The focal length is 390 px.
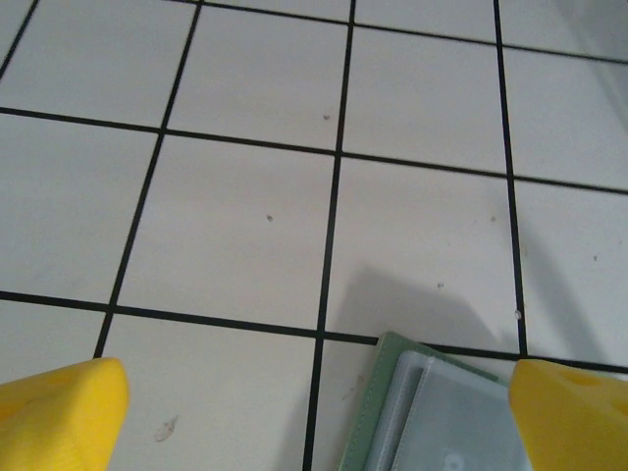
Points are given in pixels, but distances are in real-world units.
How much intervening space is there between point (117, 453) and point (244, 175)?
142 mm

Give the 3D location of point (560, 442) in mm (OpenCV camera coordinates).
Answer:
(49, 40, 76)

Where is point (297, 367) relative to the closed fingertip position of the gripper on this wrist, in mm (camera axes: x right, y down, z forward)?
(-8, 26, 85)

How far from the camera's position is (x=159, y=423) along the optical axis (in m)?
0.167

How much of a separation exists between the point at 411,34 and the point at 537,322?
0.193m

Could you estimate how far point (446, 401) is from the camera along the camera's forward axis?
177 mm

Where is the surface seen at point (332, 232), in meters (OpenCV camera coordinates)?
(0.010, -0.003, 0.203)

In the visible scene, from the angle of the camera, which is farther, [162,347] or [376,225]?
[376,225]

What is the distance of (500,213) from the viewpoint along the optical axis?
0.213 meters

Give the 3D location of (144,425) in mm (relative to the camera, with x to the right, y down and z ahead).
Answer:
(-73, 81, 167)

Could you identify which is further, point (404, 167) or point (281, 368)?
point (404, 167)

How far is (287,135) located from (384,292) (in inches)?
4.05

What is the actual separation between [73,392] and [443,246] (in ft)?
0.575

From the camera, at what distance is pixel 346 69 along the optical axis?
24.0 centimetres

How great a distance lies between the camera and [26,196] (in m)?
0.199

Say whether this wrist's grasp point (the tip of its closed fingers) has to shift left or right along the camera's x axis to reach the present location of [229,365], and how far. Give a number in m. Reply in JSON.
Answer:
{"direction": "left", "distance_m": 0.039}

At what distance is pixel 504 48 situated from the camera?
10.05 inches

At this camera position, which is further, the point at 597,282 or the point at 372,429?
the point at 597,282

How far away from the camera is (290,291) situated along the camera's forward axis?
0.191 m

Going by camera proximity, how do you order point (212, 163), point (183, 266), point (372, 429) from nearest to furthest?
1. point (372, 429)
2. point (183, 266)
3. point (212, 163)

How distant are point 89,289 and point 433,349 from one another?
0.167 meters

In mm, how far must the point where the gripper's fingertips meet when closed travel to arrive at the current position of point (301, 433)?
92

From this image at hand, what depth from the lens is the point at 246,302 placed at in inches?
7.38

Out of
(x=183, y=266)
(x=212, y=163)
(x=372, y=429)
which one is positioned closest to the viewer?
(x=372, y=429)

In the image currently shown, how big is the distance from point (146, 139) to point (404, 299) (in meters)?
0.163

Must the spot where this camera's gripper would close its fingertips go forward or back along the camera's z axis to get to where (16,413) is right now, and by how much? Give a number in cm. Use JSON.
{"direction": "back", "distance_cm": 2.7}

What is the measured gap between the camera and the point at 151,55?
23.5 centimetres
